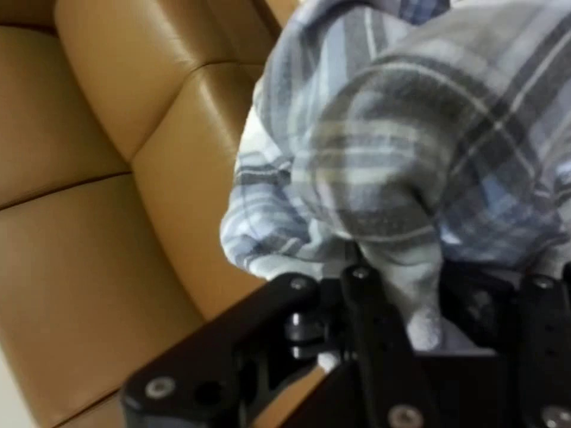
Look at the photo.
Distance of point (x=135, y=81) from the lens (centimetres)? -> about 120.5 cm
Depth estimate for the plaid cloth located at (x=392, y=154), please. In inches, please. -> about 4.7 in
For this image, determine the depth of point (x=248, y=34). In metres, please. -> about 1.242 m
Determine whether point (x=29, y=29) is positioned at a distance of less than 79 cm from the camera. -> no
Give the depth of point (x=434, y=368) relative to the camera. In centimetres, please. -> about 9.1 cm
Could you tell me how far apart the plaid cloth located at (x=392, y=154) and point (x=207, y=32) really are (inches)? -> about 43.7 in
